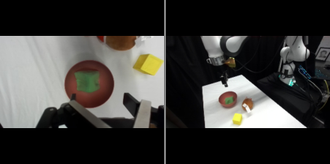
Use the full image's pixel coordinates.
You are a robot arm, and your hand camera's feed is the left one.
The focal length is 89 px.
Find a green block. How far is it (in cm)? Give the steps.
Position in the image: (87, 80)
Opposite edges: (77, 82), (98, 82)
Span in the image = 98 - 77 = 21 px
Real span: about 8.5 cm
Depth = focal length * real span / span in the image = 89 * 8.5 / 21 = 36.0 cm
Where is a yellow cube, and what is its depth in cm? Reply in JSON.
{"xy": [148, 63], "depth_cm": 29.5}
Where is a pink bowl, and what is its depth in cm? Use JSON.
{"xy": [106, 93], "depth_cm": 34.0}
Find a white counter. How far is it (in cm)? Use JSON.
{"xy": [33, 73], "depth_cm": 36.4}
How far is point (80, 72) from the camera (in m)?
0.342
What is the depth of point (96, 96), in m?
0.364
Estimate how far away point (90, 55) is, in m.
0.341
